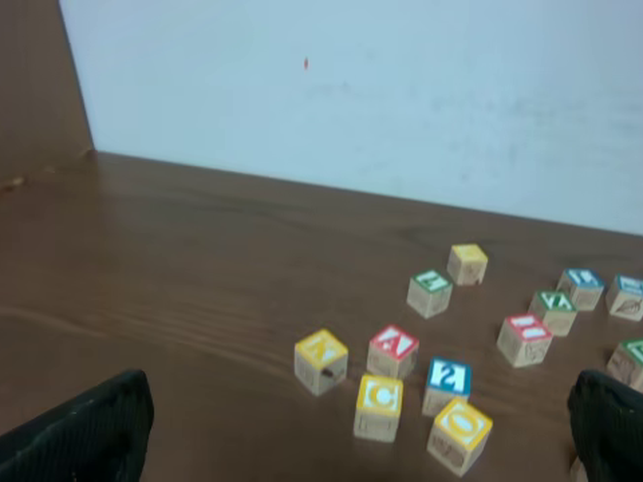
open gripper how much for the block near [320, 350]?
Just about 0.044 metres.
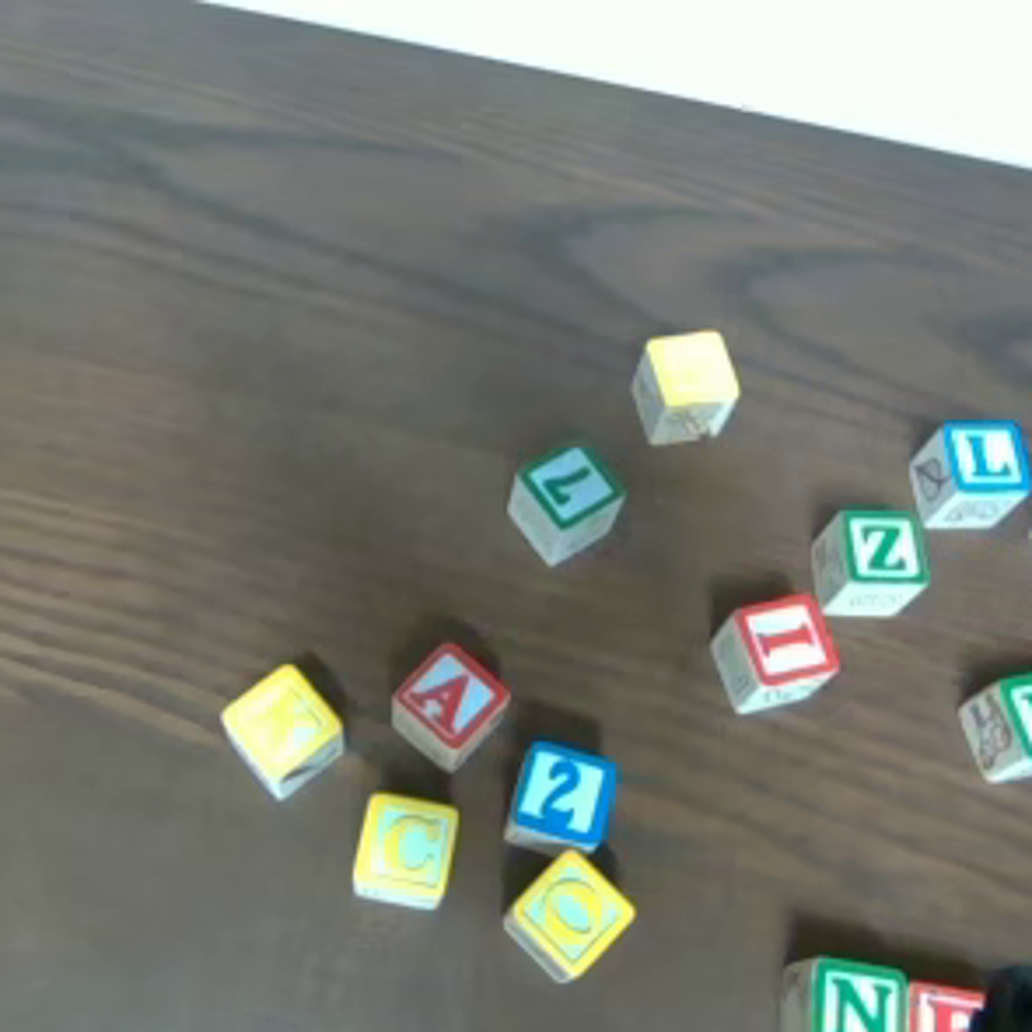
open gripper how much for the yellow cube near [571, 911]?
Just about 0.032 metres.
